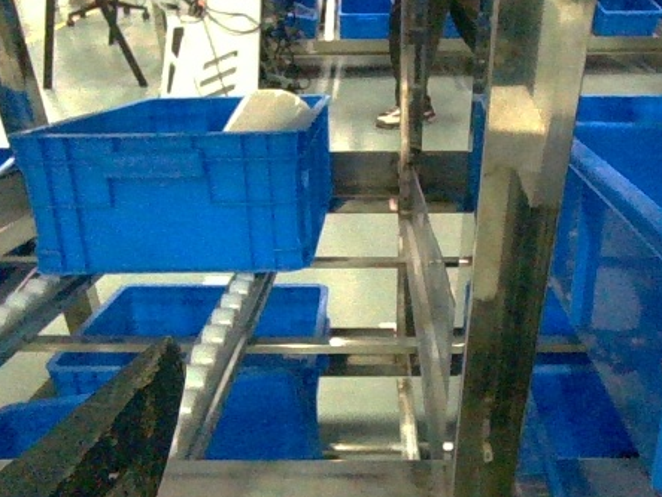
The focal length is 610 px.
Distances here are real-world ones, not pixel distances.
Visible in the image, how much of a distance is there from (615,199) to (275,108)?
2.115 ft

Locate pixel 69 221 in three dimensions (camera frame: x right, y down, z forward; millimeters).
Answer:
(-284, -30, 686)

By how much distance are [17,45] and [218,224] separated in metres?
0.55

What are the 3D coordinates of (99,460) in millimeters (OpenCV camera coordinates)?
(-28, 26, 78)

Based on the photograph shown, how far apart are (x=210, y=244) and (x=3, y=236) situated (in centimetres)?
48.3

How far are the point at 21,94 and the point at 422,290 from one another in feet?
2.40

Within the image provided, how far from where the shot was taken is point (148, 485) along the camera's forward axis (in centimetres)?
9.1

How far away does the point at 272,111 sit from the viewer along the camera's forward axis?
0.94 metres

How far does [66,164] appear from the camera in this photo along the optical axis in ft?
2.17

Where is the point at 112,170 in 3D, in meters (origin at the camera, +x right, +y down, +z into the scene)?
(-0.229, -0.083, 0.657)

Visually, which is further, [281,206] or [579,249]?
[281,206]

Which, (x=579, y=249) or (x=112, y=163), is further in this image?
(x=112, y=163)

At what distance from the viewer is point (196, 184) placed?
66.0 centimetres

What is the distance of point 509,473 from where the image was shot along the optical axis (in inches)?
13.95

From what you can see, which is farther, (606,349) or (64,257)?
(64,257)

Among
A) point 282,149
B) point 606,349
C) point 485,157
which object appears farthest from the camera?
point 282,149

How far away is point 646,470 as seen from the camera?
1.229 feet

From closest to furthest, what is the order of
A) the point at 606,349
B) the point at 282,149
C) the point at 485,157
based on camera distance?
1. the point at 485,157
2. the point at 606,349
3. the point at 282,149

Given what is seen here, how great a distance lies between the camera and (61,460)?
7.5 cm

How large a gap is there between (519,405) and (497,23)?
0.20 metres

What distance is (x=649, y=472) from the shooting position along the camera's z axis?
371mm

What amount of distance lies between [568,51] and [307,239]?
0.51 m

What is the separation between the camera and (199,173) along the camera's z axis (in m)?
0.65
